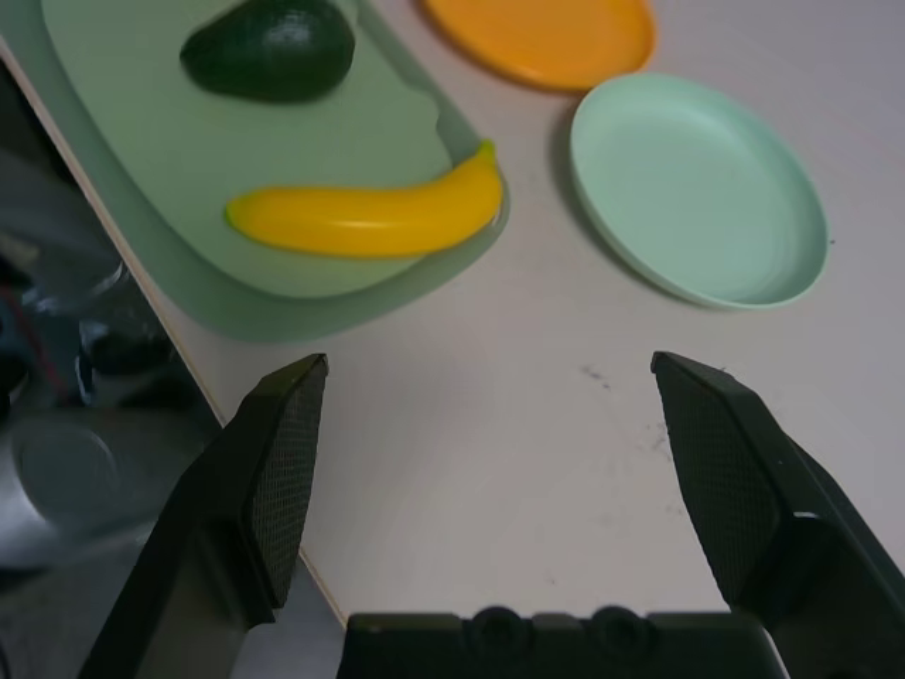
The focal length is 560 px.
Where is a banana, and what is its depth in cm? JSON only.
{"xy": [426, 218], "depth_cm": 29.5}
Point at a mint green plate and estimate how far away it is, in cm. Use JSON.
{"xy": [693, 190], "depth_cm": 38.3}
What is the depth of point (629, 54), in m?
0.42
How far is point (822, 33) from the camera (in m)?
0.52
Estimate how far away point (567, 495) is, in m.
0.28
